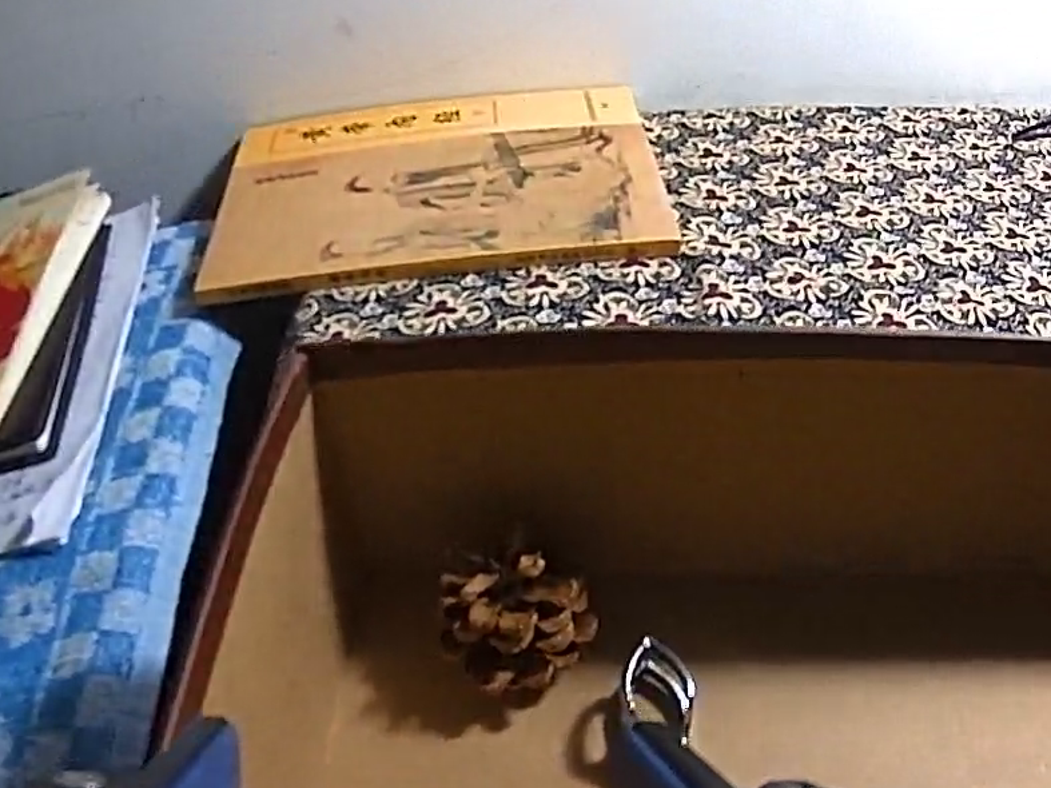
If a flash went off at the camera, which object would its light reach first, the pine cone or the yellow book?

the pine cone

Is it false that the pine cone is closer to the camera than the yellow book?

no

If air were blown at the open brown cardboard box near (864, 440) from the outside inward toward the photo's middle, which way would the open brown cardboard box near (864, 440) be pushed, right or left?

left

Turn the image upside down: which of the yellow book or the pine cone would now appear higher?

the pine cone

